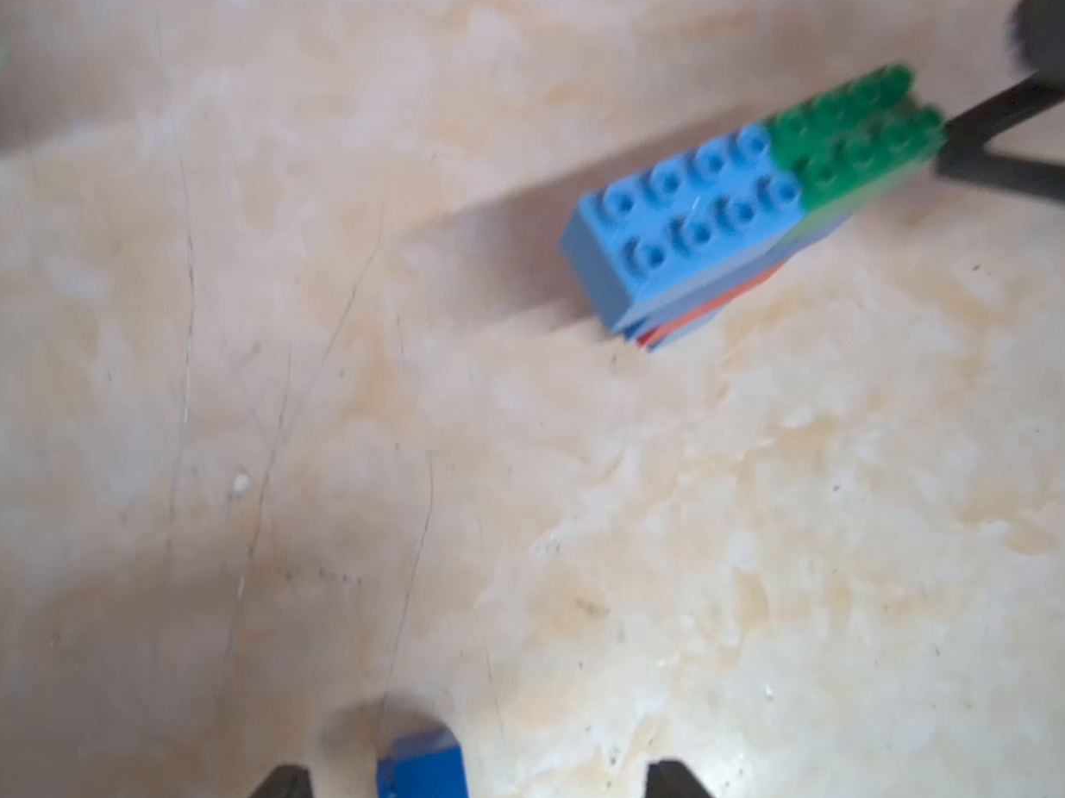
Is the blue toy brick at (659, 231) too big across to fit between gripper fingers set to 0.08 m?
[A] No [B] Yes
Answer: A
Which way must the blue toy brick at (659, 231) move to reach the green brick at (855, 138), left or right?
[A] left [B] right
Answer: B
